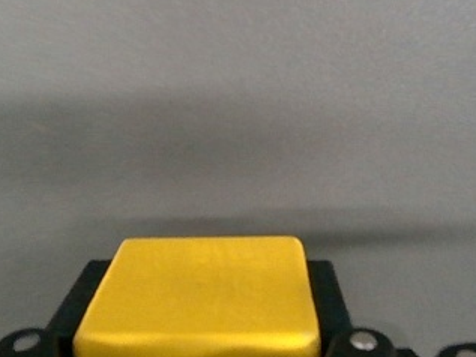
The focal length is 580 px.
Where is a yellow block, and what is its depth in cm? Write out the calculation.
Location: (198, 345)
Edges: (74, 344), (319, 344)
Span in pixels = 319 - 74 = 245 px
Real span ≈ 4.8 cm
Depth = focal length * real span / span in pixels = 580 * 4.8 / 245 = 11.4 cm
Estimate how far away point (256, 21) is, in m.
0.20
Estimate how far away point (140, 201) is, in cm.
20.7
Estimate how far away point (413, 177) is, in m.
0.20
